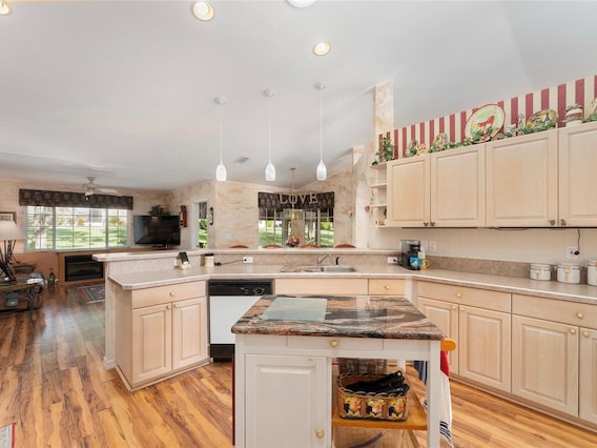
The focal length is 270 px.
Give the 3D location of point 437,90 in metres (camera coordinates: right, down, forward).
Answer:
(1.76, -1.67, 3.27)

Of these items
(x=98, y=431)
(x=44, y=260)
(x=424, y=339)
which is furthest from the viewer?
(x=44, y=260)

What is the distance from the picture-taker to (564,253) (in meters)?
2.09

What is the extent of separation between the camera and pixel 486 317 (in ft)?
6.61

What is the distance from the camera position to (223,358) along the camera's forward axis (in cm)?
262

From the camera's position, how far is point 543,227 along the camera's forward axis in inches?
81.4

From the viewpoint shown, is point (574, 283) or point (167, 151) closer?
point (574, 283)

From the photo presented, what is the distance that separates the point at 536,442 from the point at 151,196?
29.4 ft

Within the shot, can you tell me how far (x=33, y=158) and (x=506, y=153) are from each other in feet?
20.4

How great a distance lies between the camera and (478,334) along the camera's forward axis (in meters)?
2.05

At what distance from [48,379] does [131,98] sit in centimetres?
276

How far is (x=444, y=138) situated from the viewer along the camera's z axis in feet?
8.80

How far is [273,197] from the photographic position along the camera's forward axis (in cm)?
694

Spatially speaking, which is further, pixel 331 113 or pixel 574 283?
pixel 331 113

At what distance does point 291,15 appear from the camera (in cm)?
205

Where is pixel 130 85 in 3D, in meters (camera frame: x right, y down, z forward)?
(-1.64, -1.36, 2.73)

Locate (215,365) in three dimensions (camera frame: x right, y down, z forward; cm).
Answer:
(-78, 135, 259)

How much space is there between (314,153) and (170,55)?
3.21m

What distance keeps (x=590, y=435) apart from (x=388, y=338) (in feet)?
5.92

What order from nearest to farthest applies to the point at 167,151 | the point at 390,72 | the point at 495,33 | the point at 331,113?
the point at 495,33 < the point at 390,72 < the point at 331,113 < the point at 167,151

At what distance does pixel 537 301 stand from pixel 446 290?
60 centimetres

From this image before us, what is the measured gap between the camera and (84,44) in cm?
219

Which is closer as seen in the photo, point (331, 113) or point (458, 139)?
point (458, 139)
